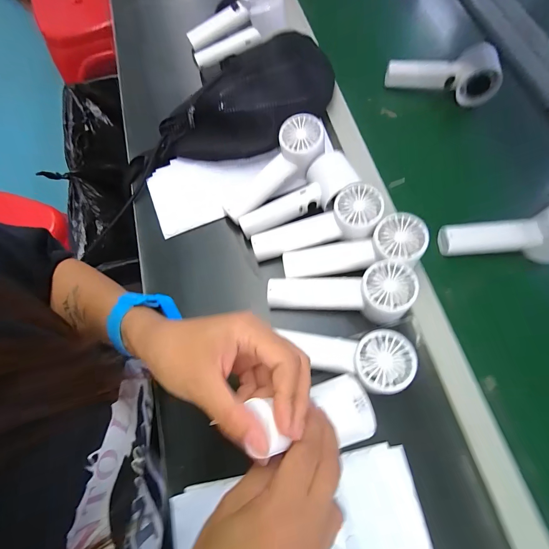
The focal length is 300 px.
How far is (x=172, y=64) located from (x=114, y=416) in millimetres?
693

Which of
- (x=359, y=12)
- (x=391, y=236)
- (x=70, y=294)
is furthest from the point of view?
(x=359, y=12)

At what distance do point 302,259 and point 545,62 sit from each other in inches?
22.57

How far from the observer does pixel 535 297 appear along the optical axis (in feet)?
1.339

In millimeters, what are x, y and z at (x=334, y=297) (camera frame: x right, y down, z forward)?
(66, 25, 334)

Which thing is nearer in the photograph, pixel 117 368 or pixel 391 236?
pixel 117 368

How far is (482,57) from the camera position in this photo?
0.423 metres

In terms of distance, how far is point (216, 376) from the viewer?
0.186 metres

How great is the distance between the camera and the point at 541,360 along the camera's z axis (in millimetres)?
389

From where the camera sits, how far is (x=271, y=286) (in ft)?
1.139

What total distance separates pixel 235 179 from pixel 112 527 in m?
0.366

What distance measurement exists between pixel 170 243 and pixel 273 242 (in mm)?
140

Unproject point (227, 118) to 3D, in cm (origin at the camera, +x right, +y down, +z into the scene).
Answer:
(-6.3, -21.1, 41.0)

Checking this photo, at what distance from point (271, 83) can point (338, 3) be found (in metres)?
0.686

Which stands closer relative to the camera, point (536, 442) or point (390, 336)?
point (390, 336)

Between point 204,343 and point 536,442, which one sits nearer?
point 204,343

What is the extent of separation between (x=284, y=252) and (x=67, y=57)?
48.30 inches

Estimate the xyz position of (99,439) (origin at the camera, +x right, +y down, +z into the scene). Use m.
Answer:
(-0.116, 0.109, 0.201)

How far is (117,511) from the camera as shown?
20.3 cm

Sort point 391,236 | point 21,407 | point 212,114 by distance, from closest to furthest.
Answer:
1. point 21,407
2. point 391,236
3. point 212,114

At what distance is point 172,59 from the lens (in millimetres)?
631

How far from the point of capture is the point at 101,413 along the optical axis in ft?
0.681

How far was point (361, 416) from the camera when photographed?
268 mm
